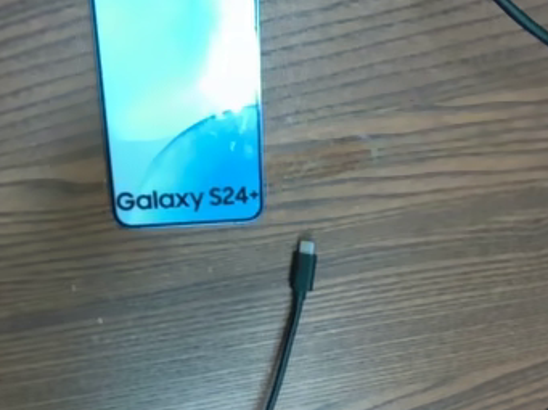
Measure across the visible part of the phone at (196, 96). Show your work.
Physical size ≈ 7.5 cm
Edges: (102, 102), (260, 93)
Size in the image = √((260 - 102)² + (102 - 93)²) = 158 px
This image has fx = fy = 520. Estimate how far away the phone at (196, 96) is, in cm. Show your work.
Distance = focal length × physical size / size in the image = 520 × 7.5 / 158 = 24.7 cm
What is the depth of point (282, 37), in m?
0.253
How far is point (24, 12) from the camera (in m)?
0.234
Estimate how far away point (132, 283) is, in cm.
27.7
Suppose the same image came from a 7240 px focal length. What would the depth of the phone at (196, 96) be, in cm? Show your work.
Distance = focal length × physical size / size in the image = 7240 × 7.5 / 158 = 343.7 cm
